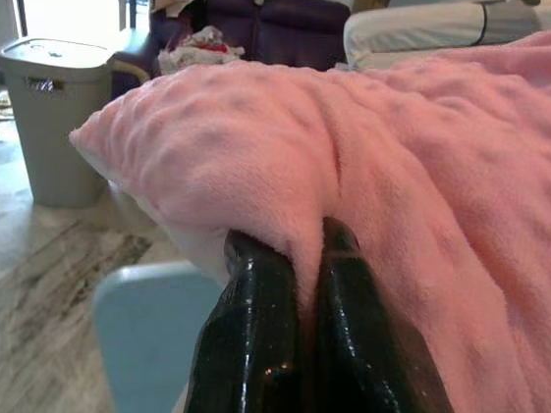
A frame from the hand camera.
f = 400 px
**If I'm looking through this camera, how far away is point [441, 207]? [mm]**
114

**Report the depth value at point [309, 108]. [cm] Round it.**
12

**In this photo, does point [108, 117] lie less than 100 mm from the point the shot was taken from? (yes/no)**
No

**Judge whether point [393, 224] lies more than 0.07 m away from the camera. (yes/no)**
Yes

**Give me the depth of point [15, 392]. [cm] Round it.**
87

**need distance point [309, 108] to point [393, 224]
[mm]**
44

